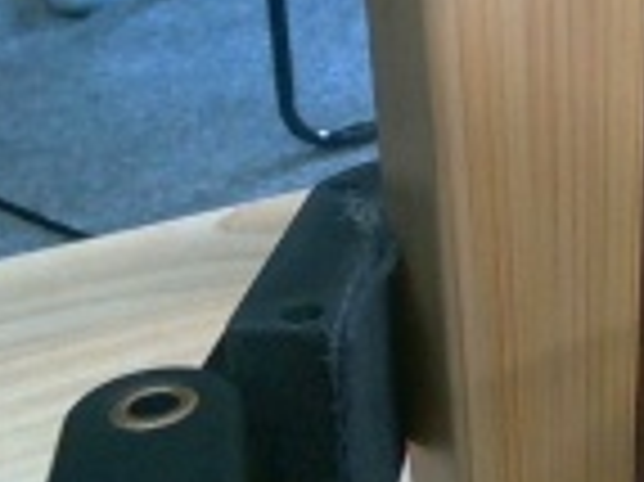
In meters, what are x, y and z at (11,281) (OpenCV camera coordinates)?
(-0.094, 0.012, 0.333)

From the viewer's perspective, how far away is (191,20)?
1.400 metres

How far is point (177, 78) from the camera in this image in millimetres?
1316

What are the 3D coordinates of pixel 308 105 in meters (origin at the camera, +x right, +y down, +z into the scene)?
(-0.012, -0.172, 1.276)

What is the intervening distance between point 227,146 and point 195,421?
1.179 meters

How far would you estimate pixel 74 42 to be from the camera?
53.54 inches

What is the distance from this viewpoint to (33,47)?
1354 millimetres

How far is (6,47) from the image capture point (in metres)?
1.352

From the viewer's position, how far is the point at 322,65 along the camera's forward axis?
1328mm

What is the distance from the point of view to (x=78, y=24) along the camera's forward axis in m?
1.383

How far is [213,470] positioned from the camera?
0.067 metres

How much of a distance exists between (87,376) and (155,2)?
1185mm

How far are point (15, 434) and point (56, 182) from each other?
3.063 feet

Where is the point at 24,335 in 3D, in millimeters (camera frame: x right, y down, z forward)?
(-86, 28, 319)

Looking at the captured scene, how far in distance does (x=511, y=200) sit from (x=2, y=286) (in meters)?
0.290

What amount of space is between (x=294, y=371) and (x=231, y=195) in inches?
43.94

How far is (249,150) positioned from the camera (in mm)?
1233
